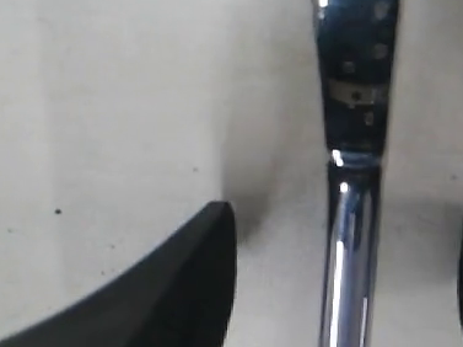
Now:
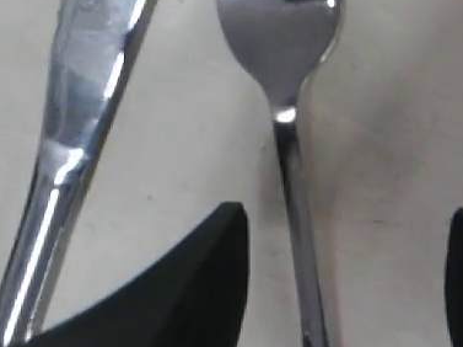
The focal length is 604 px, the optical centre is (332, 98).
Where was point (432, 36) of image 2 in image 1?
out of view
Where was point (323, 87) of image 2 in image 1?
out of view
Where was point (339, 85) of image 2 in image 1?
out of view
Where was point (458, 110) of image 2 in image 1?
out of view
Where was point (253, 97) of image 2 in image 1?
out of view
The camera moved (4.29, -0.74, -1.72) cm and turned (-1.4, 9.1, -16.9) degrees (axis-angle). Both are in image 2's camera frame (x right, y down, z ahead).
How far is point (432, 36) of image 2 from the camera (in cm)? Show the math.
In image 1: out of view, so can't triangulate
Depth ≈ 12.5 cm
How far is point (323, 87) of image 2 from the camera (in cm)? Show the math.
In image 1: out of view, so can't triangulate
Depth ≈ 13.1 cm
